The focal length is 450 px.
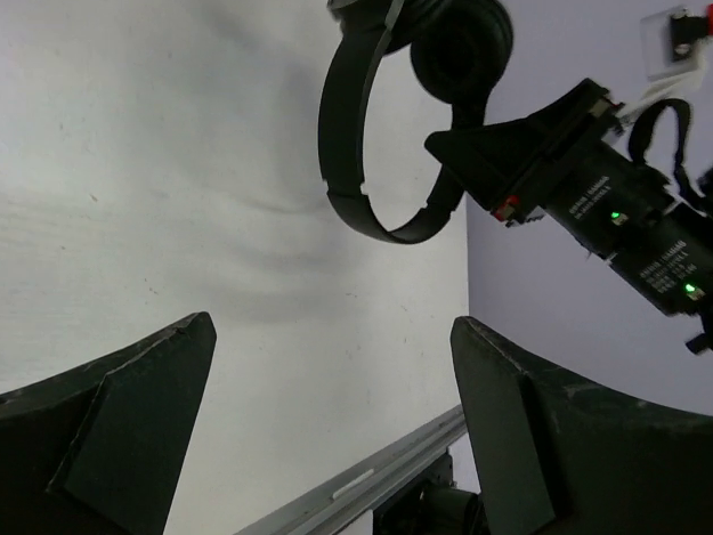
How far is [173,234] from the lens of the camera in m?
0.26

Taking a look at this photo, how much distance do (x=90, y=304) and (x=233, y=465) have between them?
0.461ft

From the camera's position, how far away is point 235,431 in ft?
0.94

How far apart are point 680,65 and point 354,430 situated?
0.36 meters

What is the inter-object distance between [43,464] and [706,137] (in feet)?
2.62

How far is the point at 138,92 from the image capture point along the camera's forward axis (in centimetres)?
23.9

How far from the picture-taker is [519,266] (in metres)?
0.74

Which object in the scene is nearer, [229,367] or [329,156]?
[329,156]

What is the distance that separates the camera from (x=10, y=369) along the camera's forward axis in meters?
0.18

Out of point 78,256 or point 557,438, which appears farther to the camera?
point 78,256

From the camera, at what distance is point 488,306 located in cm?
75.9

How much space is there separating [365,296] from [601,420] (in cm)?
37.7

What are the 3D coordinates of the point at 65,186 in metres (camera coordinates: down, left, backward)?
(-0.038, 0.136, -0.205)

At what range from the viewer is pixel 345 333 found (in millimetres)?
403

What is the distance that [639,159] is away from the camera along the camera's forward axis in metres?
0.28

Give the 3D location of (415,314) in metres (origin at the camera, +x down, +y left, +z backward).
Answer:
(0.056, -0.070, -0.534)

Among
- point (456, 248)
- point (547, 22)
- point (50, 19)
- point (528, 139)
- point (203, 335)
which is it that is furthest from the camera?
point (547, 22)

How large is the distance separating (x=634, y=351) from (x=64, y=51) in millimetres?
739

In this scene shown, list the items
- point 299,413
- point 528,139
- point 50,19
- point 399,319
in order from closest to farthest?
point 50,19
point 528,139
point 299,413
point 399,319

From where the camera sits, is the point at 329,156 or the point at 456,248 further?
the point at 456,248

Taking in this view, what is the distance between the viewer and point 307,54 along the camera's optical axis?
0.37 m

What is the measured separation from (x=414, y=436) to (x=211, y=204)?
0.37m

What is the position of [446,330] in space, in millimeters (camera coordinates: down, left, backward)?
(87, -124, -619)
